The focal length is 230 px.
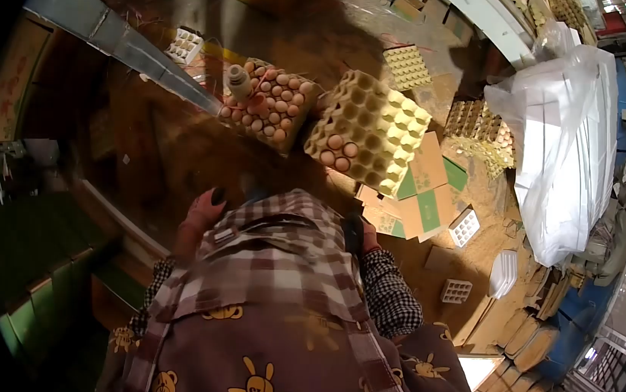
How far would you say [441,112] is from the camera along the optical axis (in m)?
1.307

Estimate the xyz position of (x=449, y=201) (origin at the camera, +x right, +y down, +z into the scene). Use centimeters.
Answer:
(64.7, 3.0, 97.2)

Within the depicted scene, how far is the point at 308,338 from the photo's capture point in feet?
0.543

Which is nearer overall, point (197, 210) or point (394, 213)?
point (197, 210)

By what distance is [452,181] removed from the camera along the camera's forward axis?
1260 mm

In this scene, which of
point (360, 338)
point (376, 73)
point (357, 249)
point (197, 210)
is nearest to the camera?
point (360, 338)

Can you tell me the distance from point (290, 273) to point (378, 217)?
3.032 ft

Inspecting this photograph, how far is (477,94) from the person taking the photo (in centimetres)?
134.3

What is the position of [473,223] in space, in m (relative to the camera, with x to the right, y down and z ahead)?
(1.176, 0.213, 1.413)

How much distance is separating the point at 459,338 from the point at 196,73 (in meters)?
3.128

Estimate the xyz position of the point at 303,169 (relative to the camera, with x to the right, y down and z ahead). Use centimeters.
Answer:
(-5.2, -13.9, 121.6)

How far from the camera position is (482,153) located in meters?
1.095

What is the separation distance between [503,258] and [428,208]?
4.674 feet

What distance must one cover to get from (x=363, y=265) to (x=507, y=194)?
1859mm

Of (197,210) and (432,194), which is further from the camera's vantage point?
(432,194)

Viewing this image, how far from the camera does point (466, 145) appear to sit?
4.049 ft

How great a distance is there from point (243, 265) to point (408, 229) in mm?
873

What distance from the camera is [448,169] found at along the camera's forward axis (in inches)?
49.28

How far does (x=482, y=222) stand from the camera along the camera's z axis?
1.486 m

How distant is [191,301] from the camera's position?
0.604 feet

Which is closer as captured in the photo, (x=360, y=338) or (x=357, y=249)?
(x=360, y=338)

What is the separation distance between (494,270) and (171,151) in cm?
259.4

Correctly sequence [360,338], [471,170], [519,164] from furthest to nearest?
[471,170] → [519,164] → [360,338]
